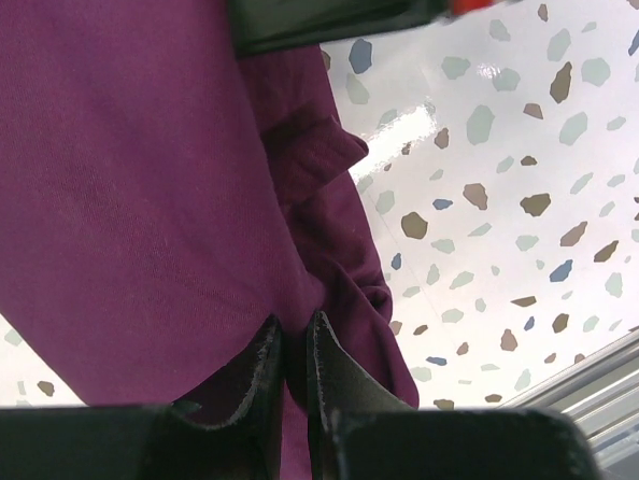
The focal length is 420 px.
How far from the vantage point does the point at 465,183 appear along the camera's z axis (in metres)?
0.24

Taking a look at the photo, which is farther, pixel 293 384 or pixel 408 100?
pixel 408 100

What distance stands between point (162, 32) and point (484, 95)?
0.17 metres

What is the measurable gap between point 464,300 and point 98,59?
0.24m

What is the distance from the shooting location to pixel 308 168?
0.603 ft

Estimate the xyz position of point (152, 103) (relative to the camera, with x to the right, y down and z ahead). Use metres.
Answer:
(-0.054, -0.044, 0.136)

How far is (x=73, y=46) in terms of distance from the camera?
0.14 metres

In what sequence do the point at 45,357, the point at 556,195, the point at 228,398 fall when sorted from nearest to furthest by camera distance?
the point at 228,398
the point at 45,357
the point at 556,195

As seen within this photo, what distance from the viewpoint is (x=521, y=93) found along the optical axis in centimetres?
22.8

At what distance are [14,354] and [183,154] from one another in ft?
0.65

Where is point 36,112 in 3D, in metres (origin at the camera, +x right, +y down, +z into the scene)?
(-0.103, -0.046, 0.152)

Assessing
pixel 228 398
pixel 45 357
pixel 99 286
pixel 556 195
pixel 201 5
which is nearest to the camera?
pixel 228 398

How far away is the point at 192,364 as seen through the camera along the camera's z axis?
7.09 inches

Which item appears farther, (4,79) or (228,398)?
(4,79)

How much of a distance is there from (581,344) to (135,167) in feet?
1.05

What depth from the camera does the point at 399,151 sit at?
0.23 meters

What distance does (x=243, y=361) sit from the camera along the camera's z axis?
0.10 m

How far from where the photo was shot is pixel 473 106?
0.745 ft

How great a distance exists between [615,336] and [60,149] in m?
0.37

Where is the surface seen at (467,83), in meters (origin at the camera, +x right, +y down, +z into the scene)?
(0.079, -0.083, 0.222)

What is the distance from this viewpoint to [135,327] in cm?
18.2

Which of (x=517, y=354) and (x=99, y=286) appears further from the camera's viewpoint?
(x=517, y=354)

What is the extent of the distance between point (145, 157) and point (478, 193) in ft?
0.60
